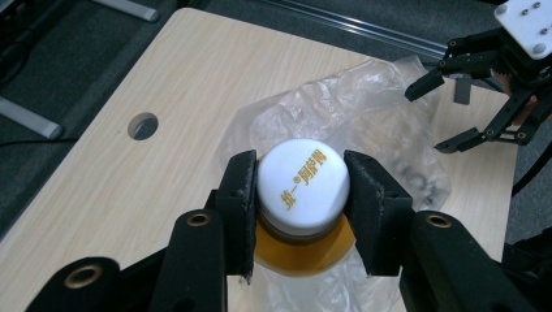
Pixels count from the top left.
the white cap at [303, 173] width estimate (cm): 2.9
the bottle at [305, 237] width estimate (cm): 2.6
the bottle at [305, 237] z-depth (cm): 9.3
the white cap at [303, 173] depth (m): 0.091
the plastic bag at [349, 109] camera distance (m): 0.403
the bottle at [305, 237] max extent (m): 0.048
